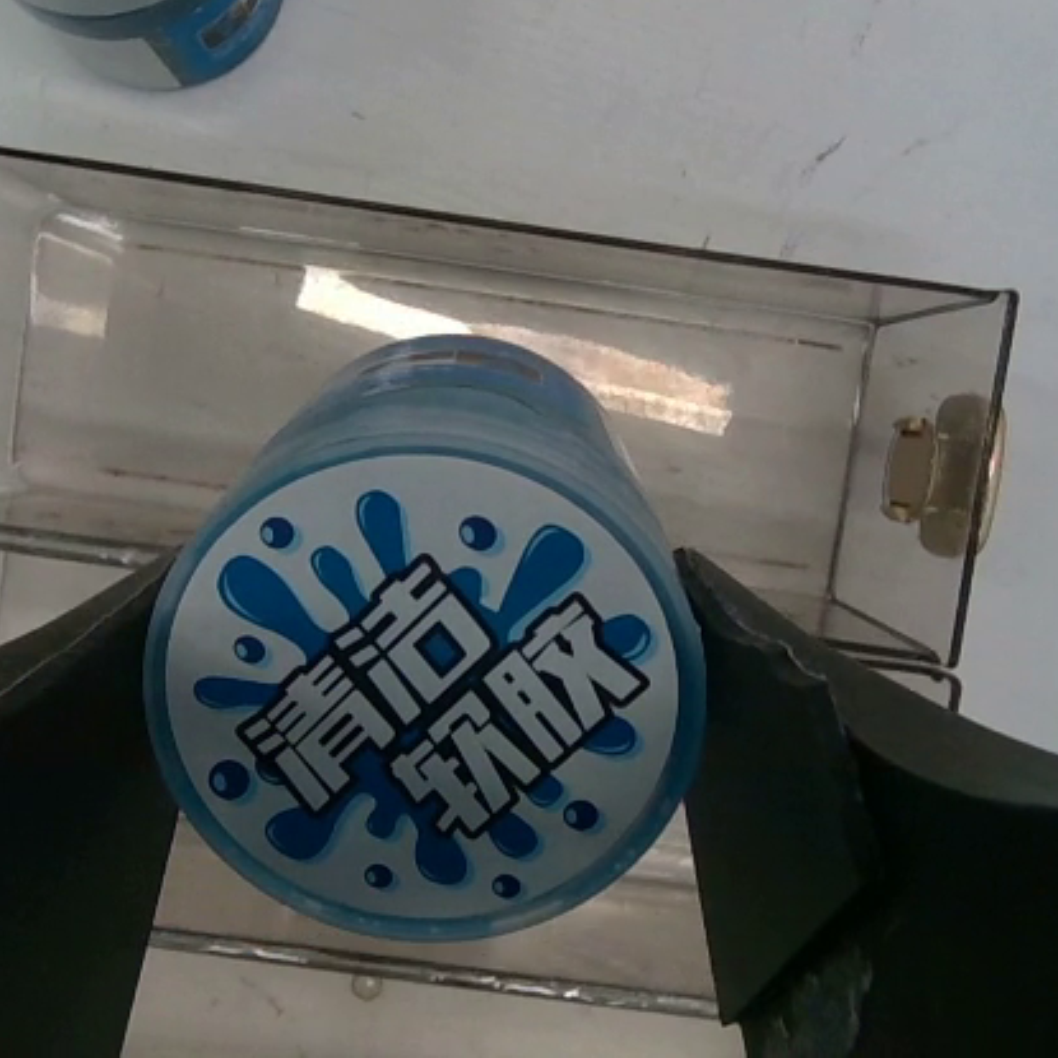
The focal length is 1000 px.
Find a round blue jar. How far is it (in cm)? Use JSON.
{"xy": [427, 651], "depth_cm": 10.6}
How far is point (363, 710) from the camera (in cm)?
10.8
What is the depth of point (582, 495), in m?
0.104
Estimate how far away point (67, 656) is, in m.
0.097
